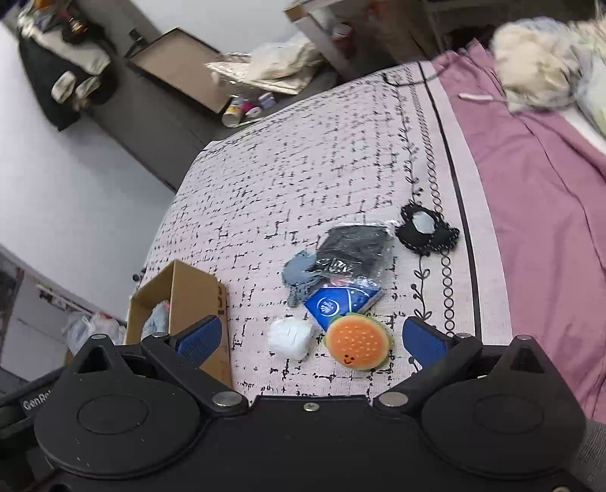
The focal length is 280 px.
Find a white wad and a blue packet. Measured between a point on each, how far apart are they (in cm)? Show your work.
White wad: pixel (290, 338), depth ≈ 27.5 cm
Blue packet: pixel (341, 303), depth ≈ 27.3 cm
Difference in the image plane ≈ 6.2 cm
Depth difference = 27.5 - 27.3 = 0.2 cm
Distance = sqrt(difference in the image plane^2 + depth difference^2) = sqrt(6.2^2 + 0.2^2) = 6.2 cm
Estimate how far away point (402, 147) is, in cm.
36.9
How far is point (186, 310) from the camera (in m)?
0.318
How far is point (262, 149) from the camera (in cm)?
57.8
